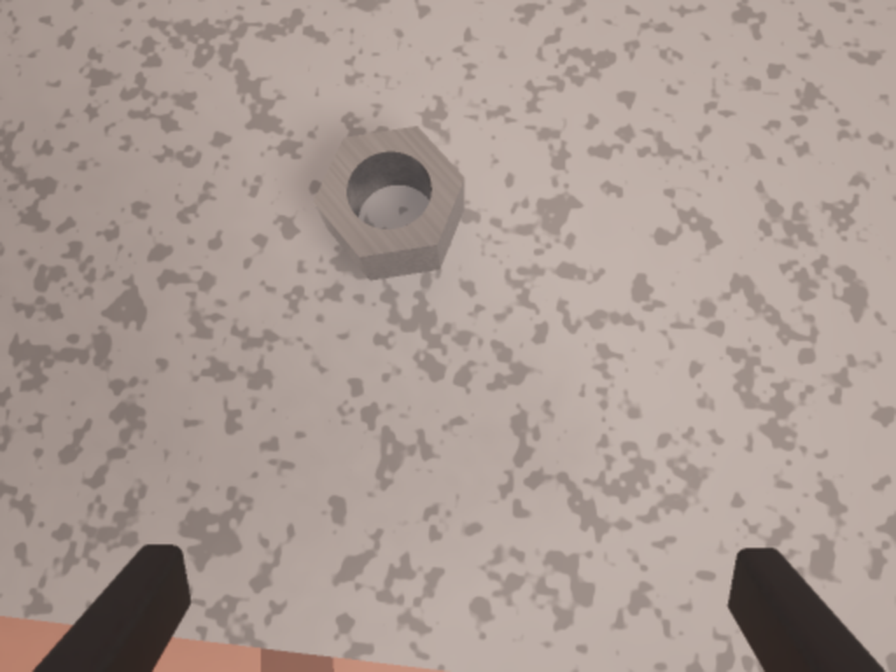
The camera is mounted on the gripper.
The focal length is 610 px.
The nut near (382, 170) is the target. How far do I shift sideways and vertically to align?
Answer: left: 0.016 m, then up: 0.049 m
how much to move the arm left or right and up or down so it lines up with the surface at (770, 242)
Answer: right: 0.065 m, then up: 0.034 m
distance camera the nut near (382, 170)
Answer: about 0.126 m
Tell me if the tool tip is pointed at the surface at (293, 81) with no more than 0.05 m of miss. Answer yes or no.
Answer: no
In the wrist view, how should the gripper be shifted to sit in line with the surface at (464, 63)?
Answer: right: 0.001 m, then up: 0.071 m
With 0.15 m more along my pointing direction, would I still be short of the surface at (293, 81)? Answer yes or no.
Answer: no
